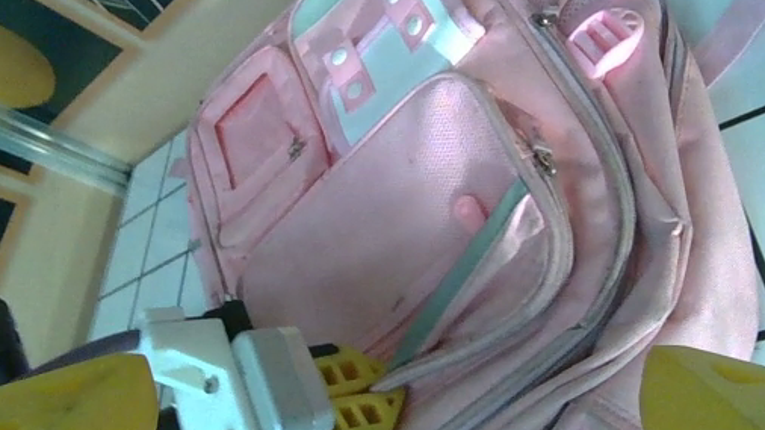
Tell me if the pink buckle at (608, 35) would slide into a 2 centimeters opening without touching the sides.
(1) Yes
(2) No
=> 2
The bag at (460, 170) — depth?
(1) 31.2 centimeters
(2) 55.1 centimeters
=> 1
